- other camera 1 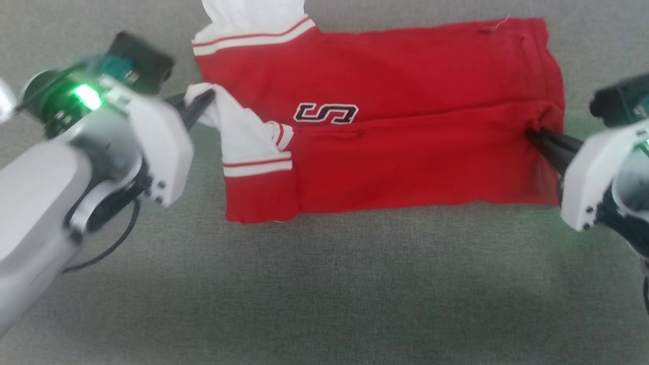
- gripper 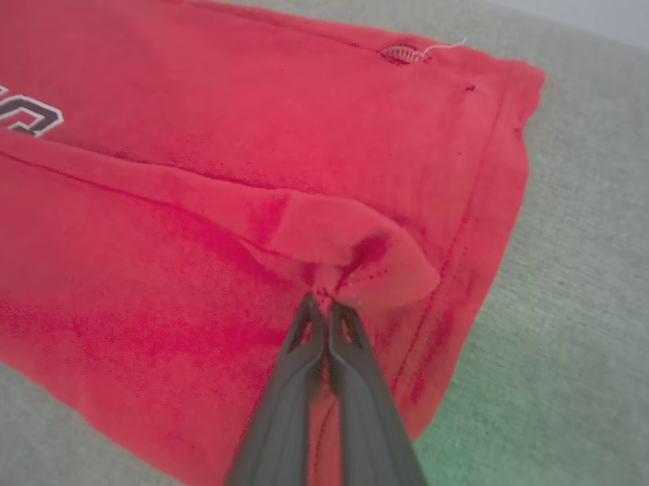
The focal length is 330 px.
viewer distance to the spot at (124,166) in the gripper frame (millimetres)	151
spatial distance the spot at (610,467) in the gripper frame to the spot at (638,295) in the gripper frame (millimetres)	68
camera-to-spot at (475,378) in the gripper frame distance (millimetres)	128
